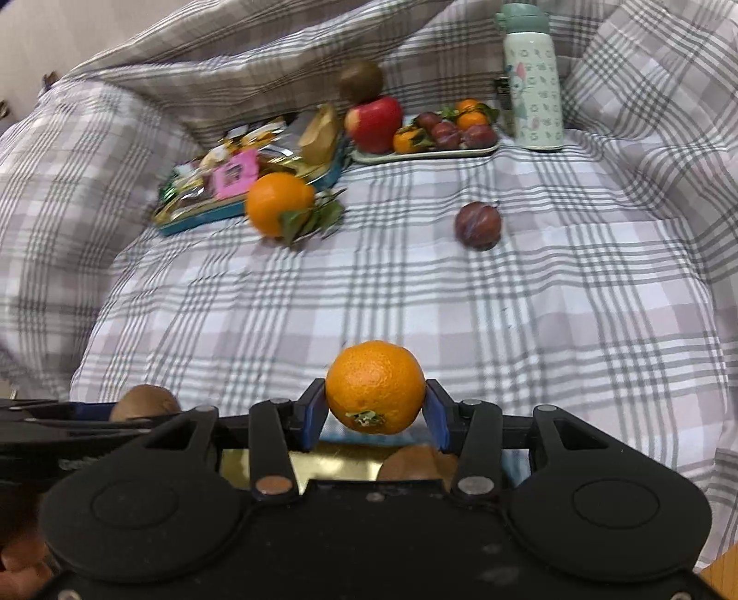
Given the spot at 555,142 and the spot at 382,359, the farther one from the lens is the spot at 555,142.
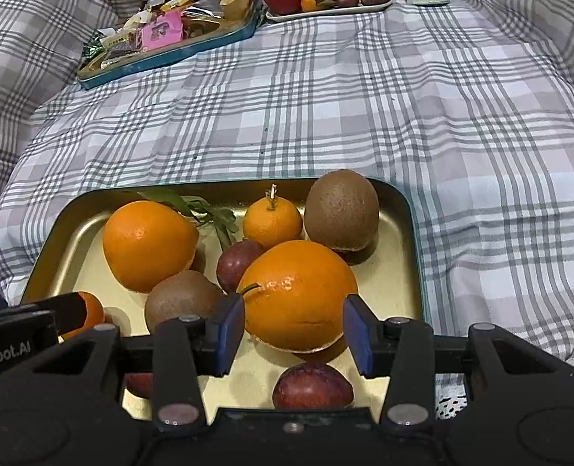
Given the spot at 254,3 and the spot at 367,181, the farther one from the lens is the spot at 254,3.
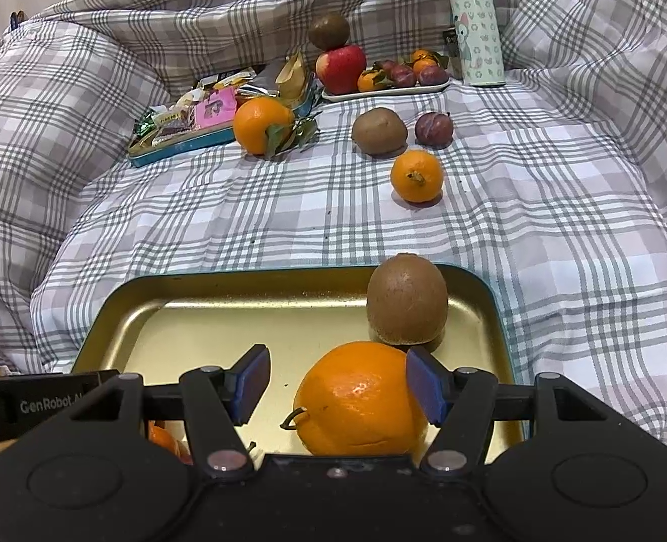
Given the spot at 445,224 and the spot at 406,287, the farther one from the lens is the spot at 445,224.
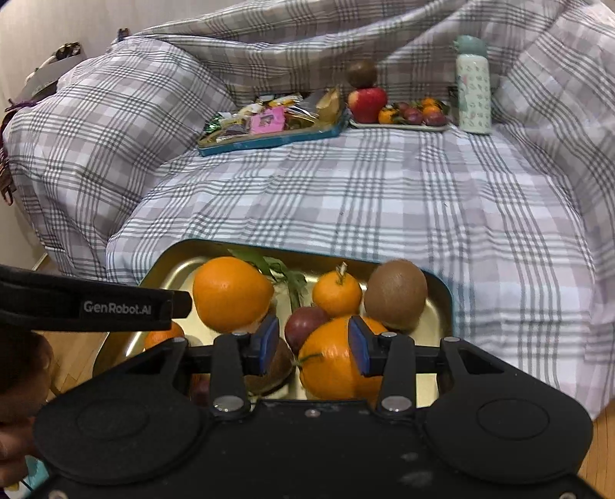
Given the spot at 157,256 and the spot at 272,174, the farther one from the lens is the spot at 272,174.
